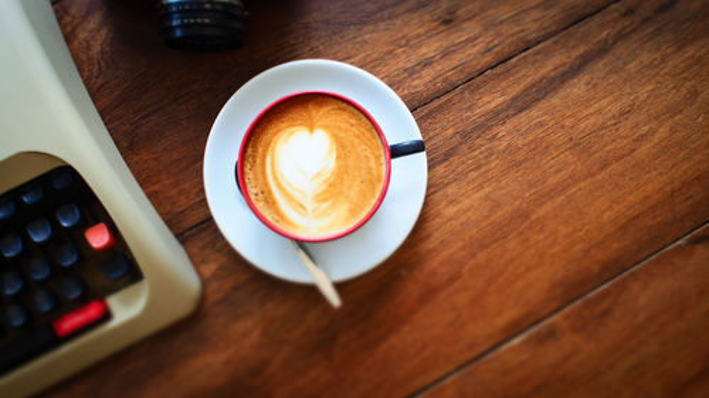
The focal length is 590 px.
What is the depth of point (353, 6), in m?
0.435
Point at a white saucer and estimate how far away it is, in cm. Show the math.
Location: (324, 252)
Endpoints: (224, 105), (403, 238)
Size in pixels = sqrt((403 - 224)^2 + (238 - 105)^2) = 223 px
Real size: about 14.9 cm
Distance = focal length * real size / size in pixels = 590 * 14.9 / 223 = 39.4 cm
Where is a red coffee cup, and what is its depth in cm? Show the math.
Location: (383, 190)
Endpoints: (237, 186), (424, 149)
Size in pixels = sqrt((424 - 237)^2 + (186 - 149)^2) = 191 px
Real size: about 12.1 cm
Distance = focal length * real size / size in pixels = 590 * 12.1 / 191 = 37.4 cm
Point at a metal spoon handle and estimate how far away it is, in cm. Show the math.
Location: (318, 275)
Endpoints: (294, 241), (339, 305)
Size in pixels = sqrt((339 - 294)^2 + (305 - 241)^2) = 78 px
Real size: about 4.9 cm
Distance = focal length * real size / size in pixels = 590 * 4.9 / 78 = 37.1 cm
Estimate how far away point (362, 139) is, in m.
0.384
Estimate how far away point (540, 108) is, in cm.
43.3
